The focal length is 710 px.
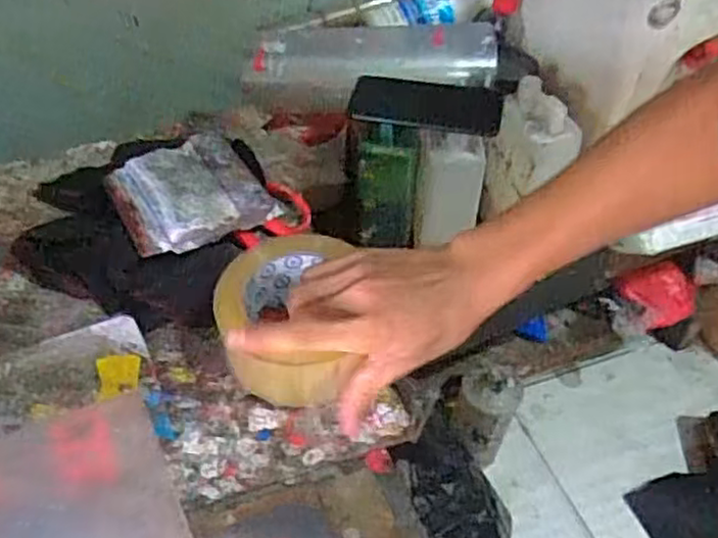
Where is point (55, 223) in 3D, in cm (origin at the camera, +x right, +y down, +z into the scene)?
(-26.7, -4.1, 59.8)

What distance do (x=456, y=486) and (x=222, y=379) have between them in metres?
0.487

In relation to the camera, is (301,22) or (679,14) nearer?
(679,14)

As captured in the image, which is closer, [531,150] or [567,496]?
[531,150]

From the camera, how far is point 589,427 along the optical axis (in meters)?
1.224

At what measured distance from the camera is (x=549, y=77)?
888 mm

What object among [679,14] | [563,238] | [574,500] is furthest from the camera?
[574,500]

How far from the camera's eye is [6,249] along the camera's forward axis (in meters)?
0.584

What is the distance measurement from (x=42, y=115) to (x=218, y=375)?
671 millimetres

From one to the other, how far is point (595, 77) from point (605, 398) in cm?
61.3

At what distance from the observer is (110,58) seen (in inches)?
38.15

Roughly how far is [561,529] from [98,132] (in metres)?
0.918

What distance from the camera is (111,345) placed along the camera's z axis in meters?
0.506

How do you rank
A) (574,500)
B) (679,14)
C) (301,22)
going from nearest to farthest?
(679,14) → (301,22) → (574,500)

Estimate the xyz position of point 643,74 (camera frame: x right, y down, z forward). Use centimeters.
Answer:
(31.9, -22.1, 85.9)

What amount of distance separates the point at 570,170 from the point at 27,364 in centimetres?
39.9

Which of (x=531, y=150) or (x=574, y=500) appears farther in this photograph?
(x=574, y=500)

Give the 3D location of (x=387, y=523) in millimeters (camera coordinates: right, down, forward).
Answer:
(17, 158, 444)

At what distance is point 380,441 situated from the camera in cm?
47.0

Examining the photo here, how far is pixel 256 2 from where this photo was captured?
40.05 inches

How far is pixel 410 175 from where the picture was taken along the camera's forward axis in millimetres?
834

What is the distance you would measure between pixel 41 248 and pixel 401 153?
404 millimetres

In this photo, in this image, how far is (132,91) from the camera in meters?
1.010
